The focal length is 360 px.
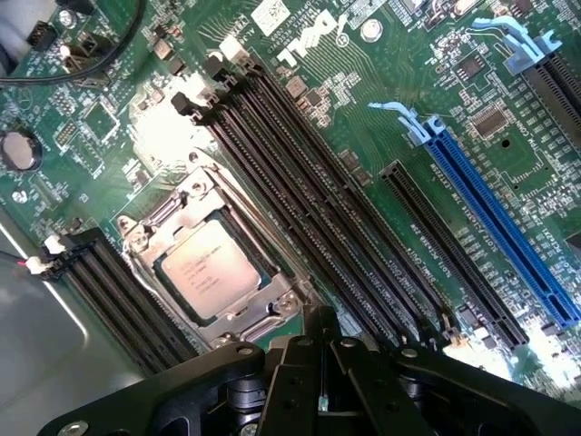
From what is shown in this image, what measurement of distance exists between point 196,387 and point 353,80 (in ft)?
0.41

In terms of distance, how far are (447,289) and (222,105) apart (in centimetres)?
12.7

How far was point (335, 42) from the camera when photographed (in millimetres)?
142

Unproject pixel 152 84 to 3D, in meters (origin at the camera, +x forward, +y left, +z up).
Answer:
(0.167, 0.065, 0.065)

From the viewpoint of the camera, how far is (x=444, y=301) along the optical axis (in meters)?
0.16

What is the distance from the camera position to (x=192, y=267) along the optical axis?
17.7 centimetres

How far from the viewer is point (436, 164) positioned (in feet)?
0.47

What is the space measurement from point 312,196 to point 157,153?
8.0cm

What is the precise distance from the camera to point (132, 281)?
195 mm

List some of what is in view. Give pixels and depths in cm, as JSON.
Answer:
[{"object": "green motherboard", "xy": [363, 154], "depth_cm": 15.1}, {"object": "cpu", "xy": [211, 269], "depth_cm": 17.4}]

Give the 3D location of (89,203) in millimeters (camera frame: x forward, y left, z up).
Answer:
(194, 110, 10)

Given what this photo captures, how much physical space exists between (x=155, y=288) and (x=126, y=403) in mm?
118

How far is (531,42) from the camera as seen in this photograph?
0.372ft

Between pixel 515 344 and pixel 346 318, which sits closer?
pixel 515 344

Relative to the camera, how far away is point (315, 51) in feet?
0.48

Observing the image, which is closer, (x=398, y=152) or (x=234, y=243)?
(x=398, y=152)

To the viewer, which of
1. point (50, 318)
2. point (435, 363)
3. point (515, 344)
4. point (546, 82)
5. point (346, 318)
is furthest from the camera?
point (50, 318)

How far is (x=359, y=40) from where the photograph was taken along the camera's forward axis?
140mm
